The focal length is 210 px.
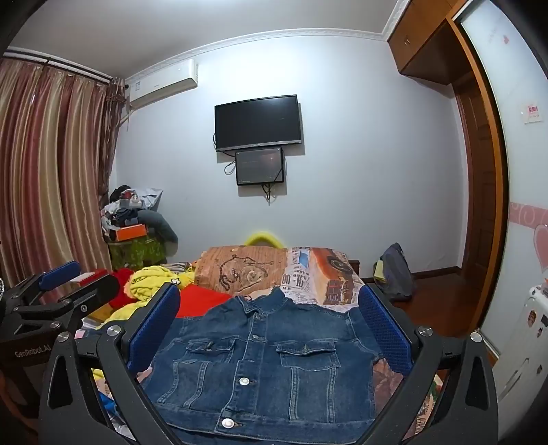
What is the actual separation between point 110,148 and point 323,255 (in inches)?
93.11

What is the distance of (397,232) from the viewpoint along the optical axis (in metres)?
1.63

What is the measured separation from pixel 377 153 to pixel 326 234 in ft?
2.76

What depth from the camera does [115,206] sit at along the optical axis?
1709mm

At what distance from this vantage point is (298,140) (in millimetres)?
1565

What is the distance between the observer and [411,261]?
165.2 cm

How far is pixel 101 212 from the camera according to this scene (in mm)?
1677

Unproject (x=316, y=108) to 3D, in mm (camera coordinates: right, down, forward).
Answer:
(417, -999, 1549)

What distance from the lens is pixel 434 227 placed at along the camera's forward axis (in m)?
1.55

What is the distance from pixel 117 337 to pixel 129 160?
248.7 cm

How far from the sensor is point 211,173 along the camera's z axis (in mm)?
1797

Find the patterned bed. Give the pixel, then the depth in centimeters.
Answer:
[328,273], 89.5 centimeters

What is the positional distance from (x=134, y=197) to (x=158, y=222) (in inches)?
13.68

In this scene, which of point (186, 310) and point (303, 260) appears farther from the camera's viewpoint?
point (303, 260)

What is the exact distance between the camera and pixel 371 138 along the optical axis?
4.995 feet

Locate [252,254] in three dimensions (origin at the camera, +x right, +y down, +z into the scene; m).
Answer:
(-0.073, 0.139, 1.065)

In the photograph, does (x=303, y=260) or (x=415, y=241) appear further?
(x=415, y=241)

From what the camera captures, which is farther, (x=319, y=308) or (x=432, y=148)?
(x=432, y=148)
